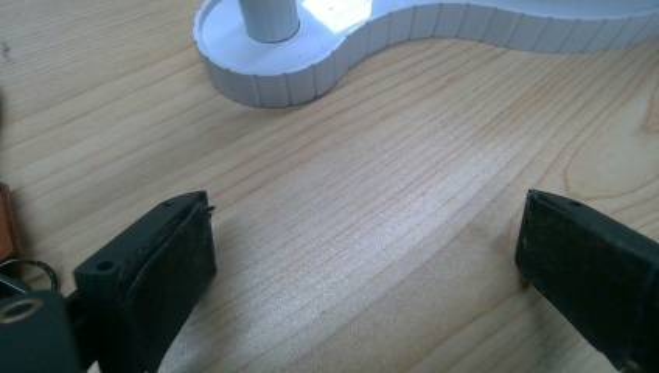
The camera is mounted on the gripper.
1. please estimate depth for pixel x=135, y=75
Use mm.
131 mm.
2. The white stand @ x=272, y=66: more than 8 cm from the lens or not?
Yep.
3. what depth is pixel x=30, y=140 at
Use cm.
12 cm.
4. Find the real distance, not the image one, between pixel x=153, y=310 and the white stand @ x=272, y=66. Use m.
0.08 m.
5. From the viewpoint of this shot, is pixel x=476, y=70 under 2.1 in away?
Nope.
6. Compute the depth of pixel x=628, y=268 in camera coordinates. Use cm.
6 cm.
